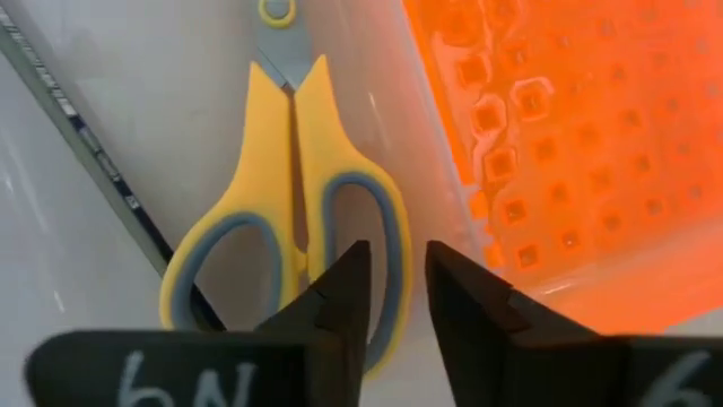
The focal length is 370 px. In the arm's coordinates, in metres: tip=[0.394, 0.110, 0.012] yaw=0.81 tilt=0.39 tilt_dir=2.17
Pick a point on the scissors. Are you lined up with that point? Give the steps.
Scissors: at (267, 170)
Going straight down, the gripper lands at: (393, 267)
Gap right in the image ≈ -0.035 m
Gap up in the image ≈ 0.027 m
Image right, in the arm's axes = (cos(yaw), sin(yaw)) = (cos(0.81), sin(0.81)) = (0.689, 0.724)
Image up, in the arm's axes = (-sin(yaw), cos(yaw)) = (-0.724, 0.689)
Move = gap right × image right + gap up × image up = -0.035 × (0.689, 0.724) + 0.027 × (-0.724, 0.689) = (-0.044, -0.007) m
Target = tip + move = (0.394, 0.110) + (-0.044, -0.007) = (0.350, 0.103) m
Length of the move = √((-0.044)² + (-0.007)²) = 0.045 m
Lined up (within 0.02 m)? 0.045 ≥ 0.02, so no
